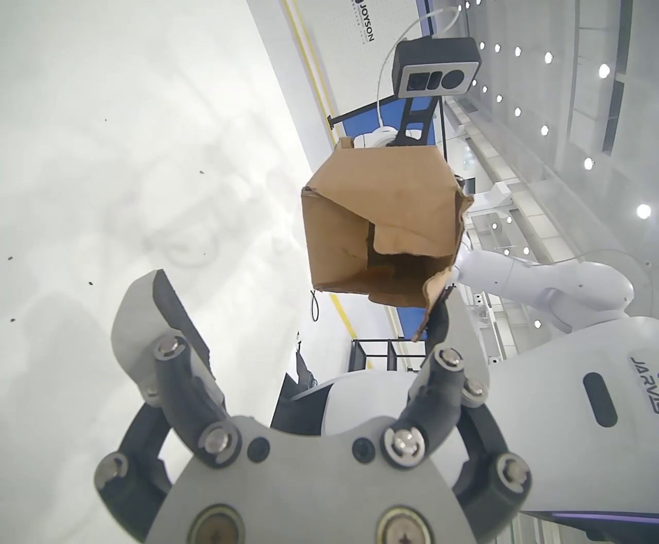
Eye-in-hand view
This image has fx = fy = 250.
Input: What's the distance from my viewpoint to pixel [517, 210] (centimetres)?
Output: About 497.6 cm.
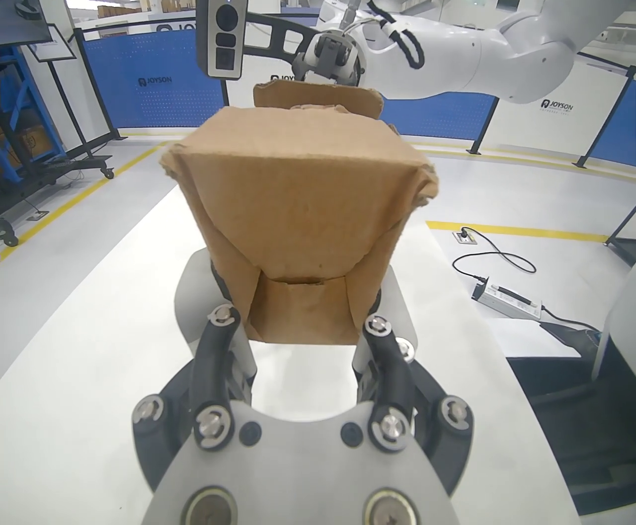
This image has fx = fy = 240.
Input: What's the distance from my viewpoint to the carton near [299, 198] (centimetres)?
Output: About 6.7 cm.
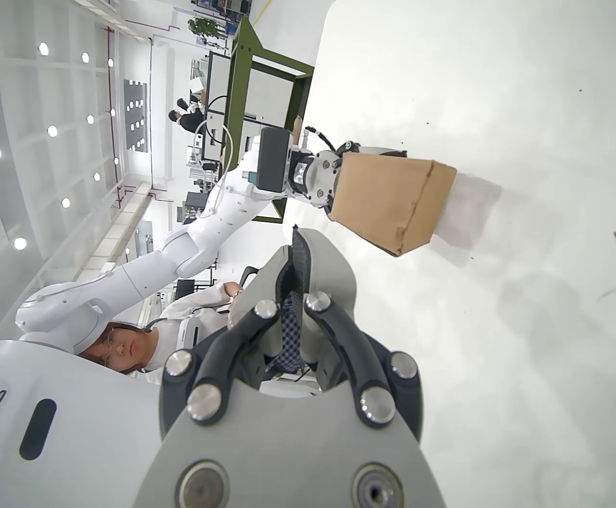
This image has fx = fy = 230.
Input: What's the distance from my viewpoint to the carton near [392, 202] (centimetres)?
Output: About 19.6 cm.
